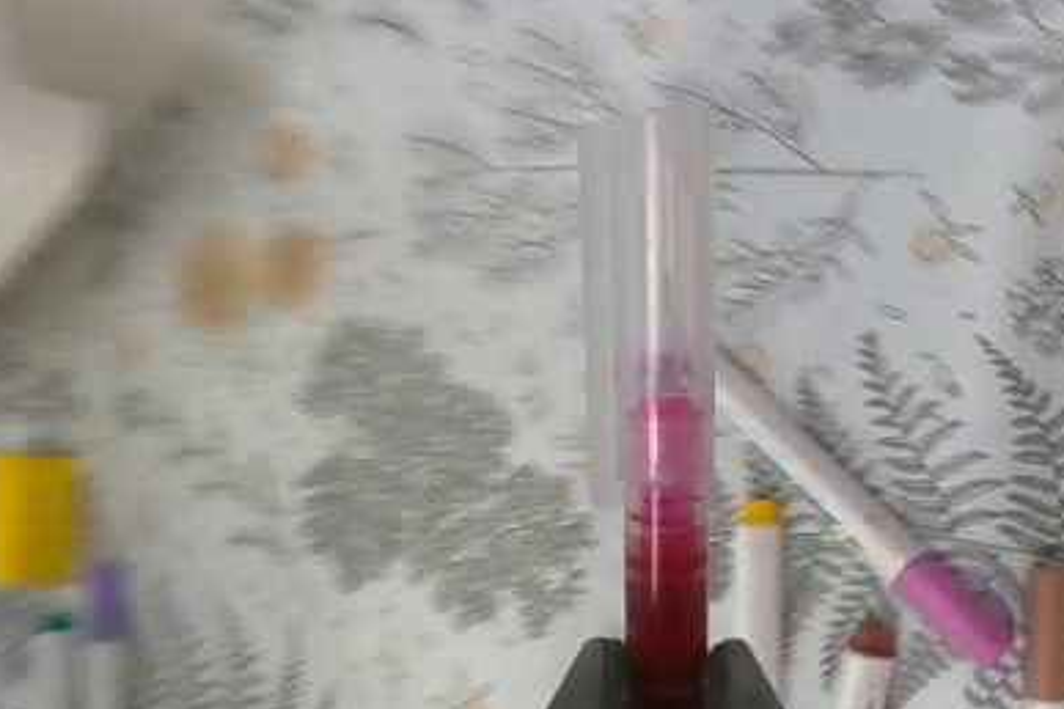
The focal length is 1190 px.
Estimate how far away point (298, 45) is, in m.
0.403
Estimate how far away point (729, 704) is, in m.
0.115
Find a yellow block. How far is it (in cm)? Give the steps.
Pixel: (20, 482)
Edges: (24, 457), (24, 586)
Apparent size = 586 - 457 = 129 px
Actual size ≈ 4.9 cm
Distance = focal length × actual size / apparent size = 1190 × 4.9 / 129 = 45.2 cm
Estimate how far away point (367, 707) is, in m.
0.390
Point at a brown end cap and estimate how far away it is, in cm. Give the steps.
Pixel: (1057, 583)
Edges: (1055, 564), (1055, 699)
Apparent size = 699 - 564 = 135 px
Actual size ≈ 3.1 cm
Distance = focal length × actual size / apparent size = 1190 × 3.1 / 135 = 27.3 cm
